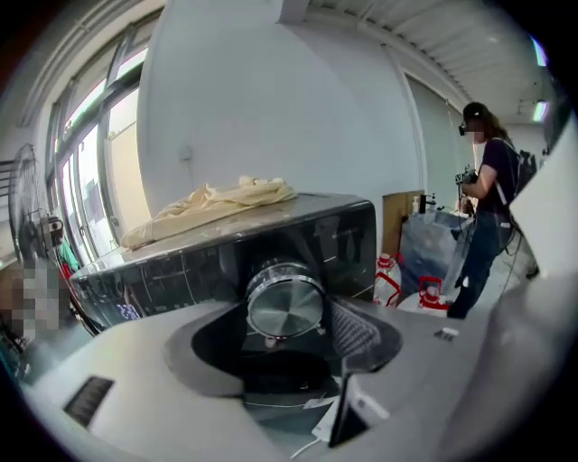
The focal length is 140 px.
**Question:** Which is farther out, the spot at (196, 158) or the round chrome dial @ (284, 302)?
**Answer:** Looks like the spot at (196, 158).

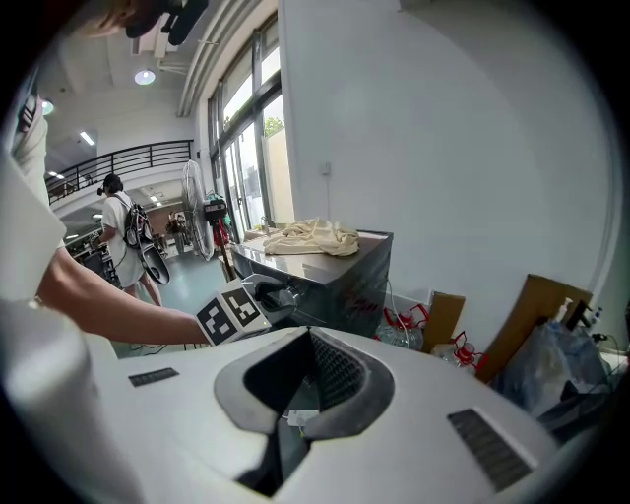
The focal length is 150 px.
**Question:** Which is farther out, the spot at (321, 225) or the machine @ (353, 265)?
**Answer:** Looks like the spot at (321, 225).

